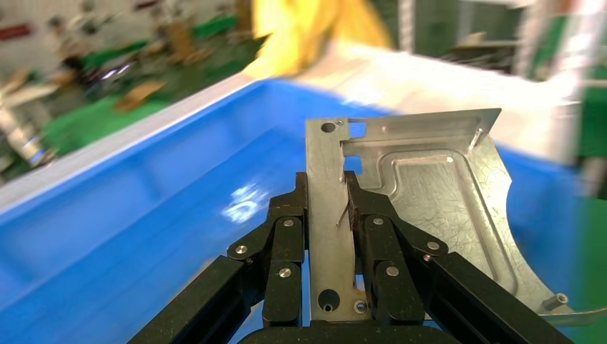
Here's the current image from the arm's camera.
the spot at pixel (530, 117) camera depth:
46.6cm.
